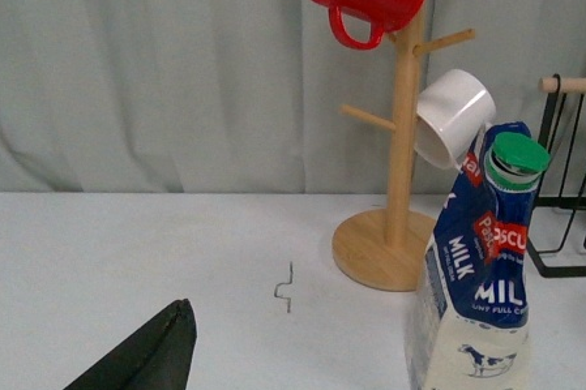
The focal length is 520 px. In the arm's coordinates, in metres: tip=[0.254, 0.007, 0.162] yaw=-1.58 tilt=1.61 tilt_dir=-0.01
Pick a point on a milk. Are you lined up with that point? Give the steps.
Milk: pixel (479, 281)
Spot straight below the gripper: below the picture
Offset right in the picture ≈ 0.070 m
Offset up in the picture ≈ 0.159 m
Picture right, in the arm's axes = (cos(yaw), sin(yaw)) = (cos(-1.58), sin(-1.58)) = (-0.009, -1.000)
Picture up, in the arm's axes = (-sin(yaw), cos(yaw)) = (1.000, -0.009)
Move = offset right * picture right + offset up * picture up = 0.070 * (-0.009, -1.000) + 0.159 * (1.000, -0.009) = (0.158, -0.071) m
Goal = tip + move = (0.254, 0.007) + (0.158, -0.071) = (0.412, -0.064) m
Distance to move = sqrt(0.158^2 + (-0.071)^2) = 0.173 m
Lined up (within 0.02 m)? 0.173 >= 0.02, so no
